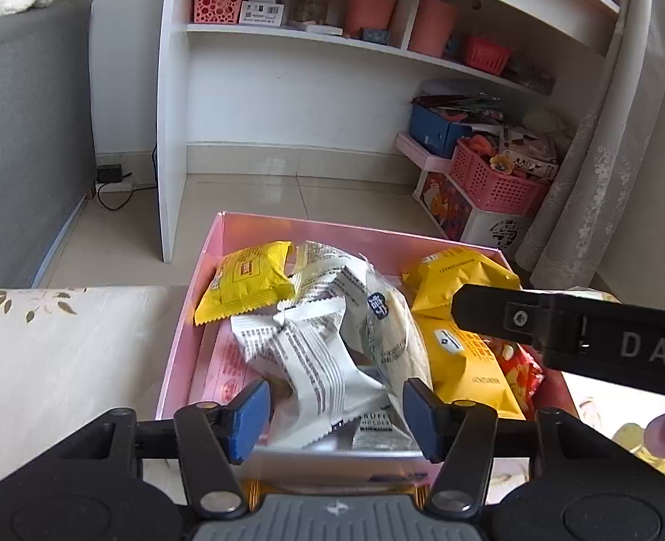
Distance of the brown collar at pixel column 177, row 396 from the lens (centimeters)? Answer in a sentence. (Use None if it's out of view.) None
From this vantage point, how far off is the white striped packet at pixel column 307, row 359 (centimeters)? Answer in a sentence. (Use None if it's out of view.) The white striped packet at pixel column 307, row 359 sits about 19.8 cm away.
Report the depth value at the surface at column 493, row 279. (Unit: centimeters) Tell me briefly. Depth: 24.3 cm.
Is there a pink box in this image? yes
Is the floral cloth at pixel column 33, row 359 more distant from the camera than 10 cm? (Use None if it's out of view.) yes
